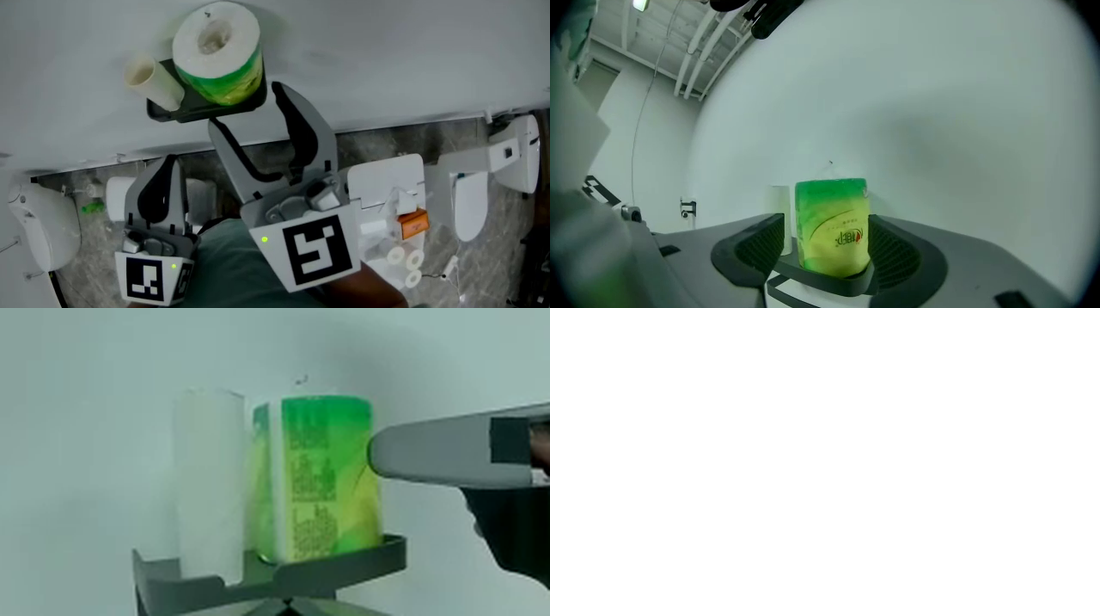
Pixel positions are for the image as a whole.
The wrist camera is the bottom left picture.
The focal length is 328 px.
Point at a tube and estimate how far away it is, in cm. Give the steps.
Location: (212, 484)
Edges: (175, 484), (247, 484)
Size in the image = 247 - 175 = 72 px
Real size ~ 3.7 cm
Depth = focal length * real size / size in the image = 328 * 3.7 / 72 = 16.9 cm
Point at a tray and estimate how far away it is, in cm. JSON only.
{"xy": [337, 567], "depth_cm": 17.1}
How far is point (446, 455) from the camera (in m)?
0.133
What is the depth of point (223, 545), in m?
0.157
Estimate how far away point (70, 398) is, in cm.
20.1
